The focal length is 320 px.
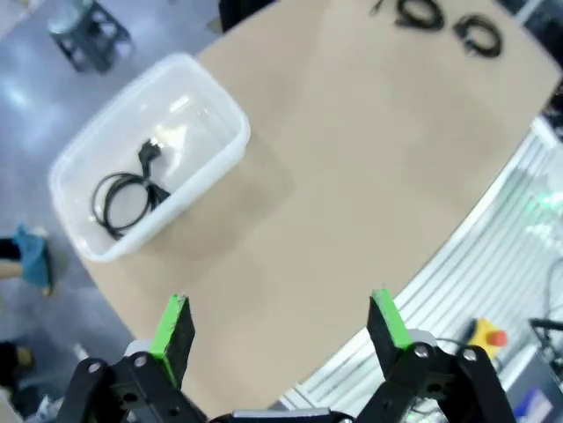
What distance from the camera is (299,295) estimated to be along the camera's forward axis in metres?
0.523

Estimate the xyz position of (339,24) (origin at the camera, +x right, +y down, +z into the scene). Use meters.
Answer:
(0.128, -0.417, 0.592)

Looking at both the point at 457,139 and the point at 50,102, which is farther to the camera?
the point at 50,102

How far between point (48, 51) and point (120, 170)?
2.148m

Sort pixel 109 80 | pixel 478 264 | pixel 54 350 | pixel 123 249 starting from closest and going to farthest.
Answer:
pixel 123 249 < pixel 478 264 < pixel 54 350 < pixel 109 80

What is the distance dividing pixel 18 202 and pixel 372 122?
210.5 centimetres

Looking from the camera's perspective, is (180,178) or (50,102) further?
(50,102)

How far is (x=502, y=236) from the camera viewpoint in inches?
25.94

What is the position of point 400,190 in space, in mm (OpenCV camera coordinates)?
(214, -48, 540)

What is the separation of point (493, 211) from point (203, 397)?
30.19 inches

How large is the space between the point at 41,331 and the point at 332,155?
74.67 inches

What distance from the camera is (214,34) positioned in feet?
5.303

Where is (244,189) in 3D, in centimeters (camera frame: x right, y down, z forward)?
(-6.4, -4.8, 55.2)

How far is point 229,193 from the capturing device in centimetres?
55.2

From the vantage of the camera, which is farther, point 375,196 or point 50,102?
point 50,102

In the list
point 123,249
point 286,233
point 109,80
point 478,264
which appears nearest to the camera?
point 123,249

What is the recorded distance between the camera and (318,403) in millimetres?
635

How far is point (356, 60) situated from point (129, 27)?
1.823 meters

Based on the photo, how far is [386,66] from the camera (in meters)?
0.574

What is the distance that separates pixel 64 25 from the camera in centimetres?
117.9

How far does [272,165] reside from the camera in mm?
555

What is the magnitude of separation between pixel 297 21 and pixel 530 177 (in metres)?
0.720

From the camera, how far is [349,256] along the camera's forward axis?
20.83 inches
